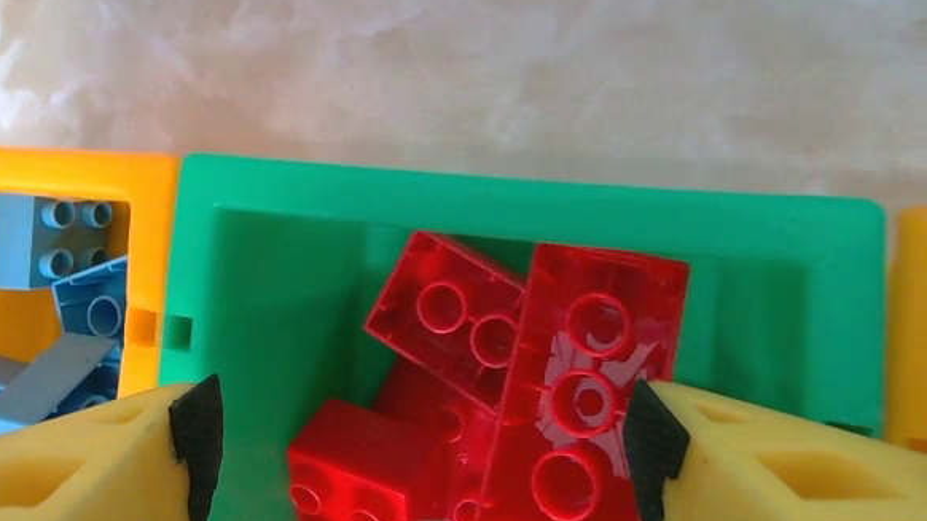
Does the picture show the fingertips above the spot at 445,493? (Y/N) Y.
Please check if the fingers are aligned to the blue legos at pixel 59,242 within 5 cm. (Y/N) N
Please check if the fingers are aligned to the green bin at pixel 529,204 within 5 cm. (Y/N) Y
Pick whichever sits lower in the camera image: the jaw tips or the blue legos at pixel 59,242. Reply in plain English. The jaw tips are lower in the camera image.
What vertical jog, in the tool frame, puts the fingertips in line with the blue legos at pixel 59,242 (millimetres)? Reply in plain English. In the gripper's frame, the vertical correction needed to align with the blue legos at pixel 59,242 is 34 mm down.
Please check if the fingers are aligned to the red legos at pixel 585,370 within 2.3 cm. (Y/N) N
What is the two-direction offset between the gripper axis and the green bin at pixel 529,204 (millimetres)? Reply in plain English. The alignment correction needed for the green bin at pixel 529,204 in the gripper frame is 18 mm right and 23 mm up.
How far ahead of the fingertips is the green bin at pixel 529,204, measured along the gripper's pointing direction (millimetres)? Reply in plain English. Projected onto the approach axis, the distance from the fingertips to the green bin at pixel 529,204 comes to 23 mm.
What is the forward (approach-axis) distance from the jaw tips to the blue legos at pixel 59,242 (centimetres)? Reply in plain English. The fingertips would come level with the blue legos at pixel 59,242 after a forward move of 10.3 cm.
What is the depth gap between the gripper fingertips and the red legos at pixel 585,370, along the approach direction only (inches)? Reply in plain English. In the gripper's forward direction, the gap from the tips to the red legos at pixel 585,370 measures 1.1 in.
